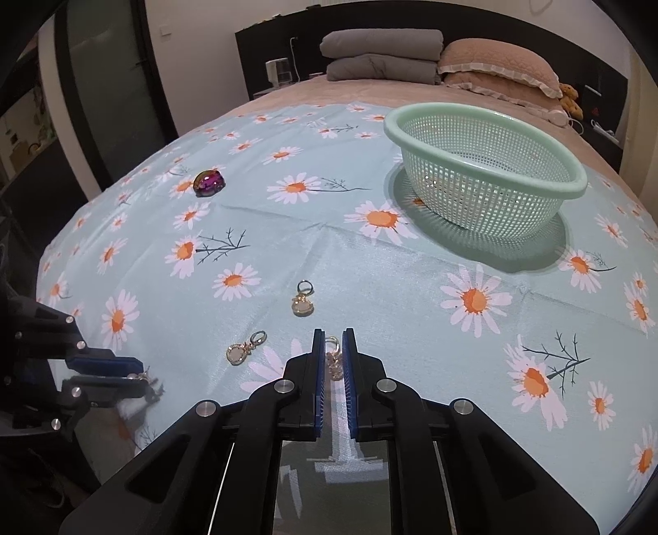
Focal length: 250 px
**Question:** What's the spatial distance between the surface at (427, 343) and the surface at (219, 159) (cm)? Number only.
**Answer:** 41.0

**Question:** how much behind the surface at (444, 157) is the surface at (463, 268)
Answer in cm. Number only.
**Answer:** 2.9

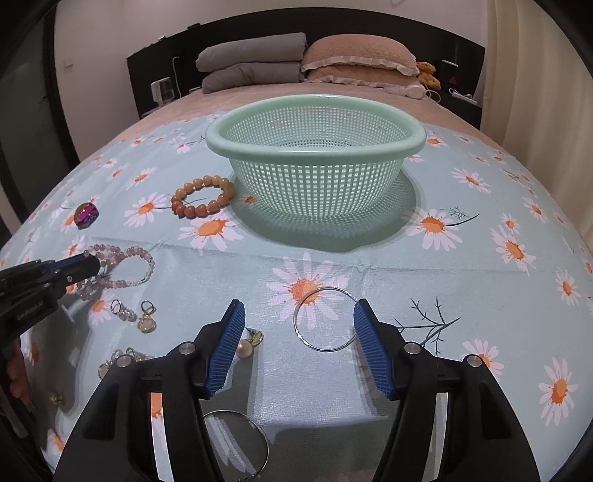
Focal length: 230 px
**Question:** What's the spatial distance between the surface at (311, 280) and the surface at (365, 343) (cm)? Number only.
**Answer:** 6.9

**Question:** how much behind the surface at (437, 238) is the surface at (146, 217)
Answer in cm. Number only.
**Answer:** 3.9

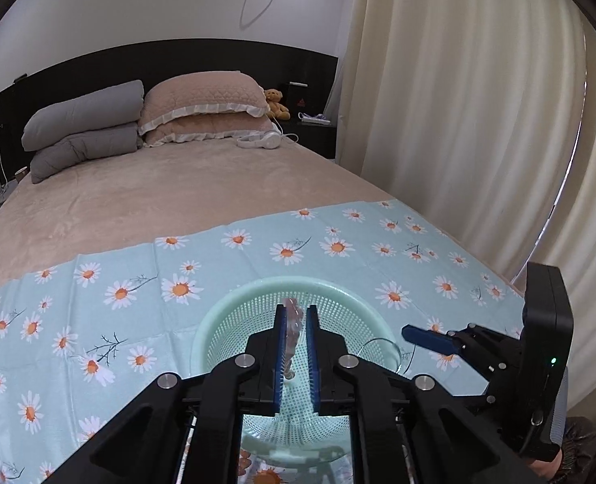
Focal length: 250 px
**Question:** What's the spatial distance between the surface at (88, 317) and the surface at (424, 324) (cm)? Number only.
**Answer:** 52.1

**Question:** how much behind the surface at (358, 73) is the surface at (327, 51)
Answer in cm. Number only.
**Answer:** 27.8

